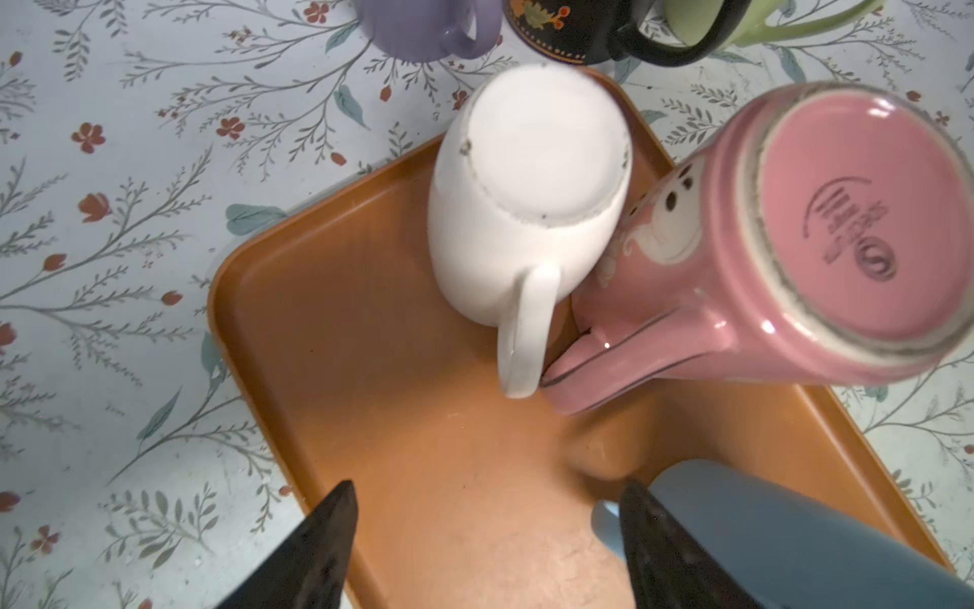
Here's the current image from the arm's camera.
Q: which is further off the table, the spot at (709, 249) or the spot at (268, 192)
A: spot at (709, 249)
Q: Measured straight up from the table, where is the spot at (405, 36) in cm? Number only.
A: 2.0
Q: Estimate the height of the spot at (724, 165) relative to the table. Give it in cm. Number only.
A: 11.7
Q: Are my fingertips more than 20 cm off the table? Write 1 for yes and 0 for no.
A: 0.
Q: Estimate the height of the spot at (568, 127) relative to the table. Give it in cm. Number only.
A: 10.5
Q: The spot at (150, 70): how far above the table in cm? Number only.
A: 0.0
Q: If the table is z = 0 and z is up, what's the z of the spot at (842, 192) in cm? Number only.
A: 11.6
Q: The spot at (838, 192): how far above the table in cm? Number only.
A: 11.6
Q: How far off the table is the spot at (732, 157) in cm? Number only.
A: 11.8
